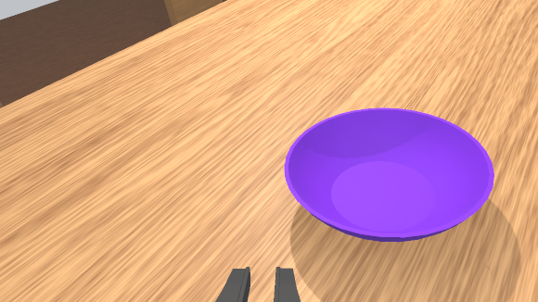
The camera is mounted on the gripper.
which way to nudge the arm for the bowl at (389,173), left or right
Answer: Right
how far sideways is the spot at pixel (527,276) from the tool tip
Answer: 15.4 centimetres right
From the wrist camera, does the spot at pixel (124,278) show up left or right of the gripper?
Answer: Left
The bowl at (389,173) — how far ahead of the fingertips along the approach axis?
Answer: About 15.9 centimetres
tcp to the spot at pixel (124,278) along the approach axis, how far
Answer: About 10.0 centimetres
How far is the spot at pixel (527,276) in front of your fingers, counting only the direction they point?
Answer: About 7.0 centimetres
